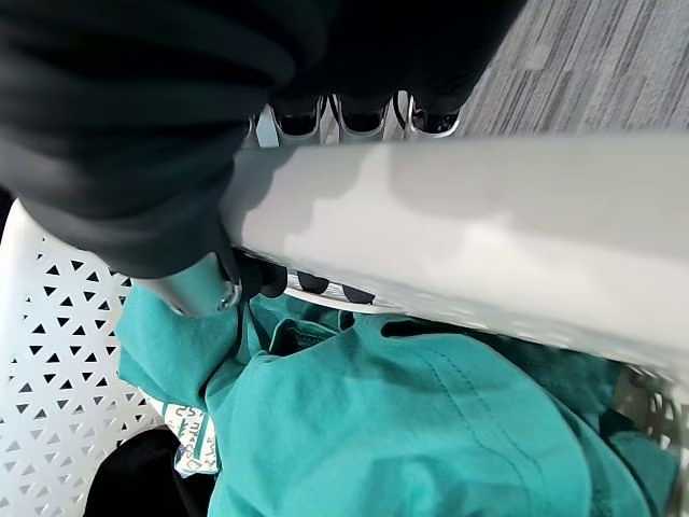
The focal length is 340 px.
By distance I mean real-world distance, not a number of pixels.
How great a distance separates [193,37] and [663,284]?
7.8 cm

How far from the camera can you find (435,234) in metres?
0.065

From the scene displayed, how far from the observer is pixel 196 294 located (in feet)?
0.289

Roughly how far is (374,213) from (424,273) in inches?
0.63

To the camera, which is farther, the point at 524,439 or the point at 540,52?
the point at 540,52

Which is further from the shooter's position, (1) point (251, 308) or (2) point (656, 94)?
(2) point (656, 94)

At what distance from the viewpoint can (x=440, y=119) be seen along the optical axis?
0.098 metres

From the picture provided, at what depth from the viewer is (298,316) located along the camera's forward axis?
17.1 cm

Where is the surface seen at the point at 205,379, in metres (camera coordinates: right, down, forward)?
(-0.064, 0.054, 0.175)

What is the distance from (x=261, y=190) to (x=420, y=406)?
8.7 cm

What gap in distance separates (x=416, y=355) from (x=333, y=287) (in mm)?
41

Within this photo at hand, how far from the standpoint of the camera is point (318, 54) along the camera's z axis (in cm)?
6.7

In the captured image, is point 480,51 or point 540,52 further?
point 540,52

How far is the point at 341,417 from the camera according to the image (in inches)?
4.73

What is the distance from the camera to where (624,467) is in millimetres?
102

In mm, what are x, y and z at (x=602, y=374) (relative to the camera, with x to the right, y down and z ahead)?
(98, 36, 121)

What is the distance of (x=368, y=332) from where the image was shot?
0.130 meters

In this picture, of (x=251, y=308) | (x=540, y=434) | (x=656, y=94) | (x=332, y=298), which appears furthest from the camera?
(x=656, y=94)

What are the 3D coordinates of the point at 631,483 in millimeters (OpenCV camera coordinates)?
(94, 65, 103)

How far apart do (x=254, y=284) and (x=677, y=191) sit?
86 millimetres

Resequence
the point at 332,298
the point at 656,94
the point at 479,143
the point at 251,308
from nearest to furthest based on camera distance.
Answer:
the point at 479,143
the point at 332,298
the point at 251,308
the point at 656,94

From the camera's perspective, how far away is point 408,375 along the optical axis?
0.121 m

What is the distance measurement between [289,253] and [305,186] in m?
0.017
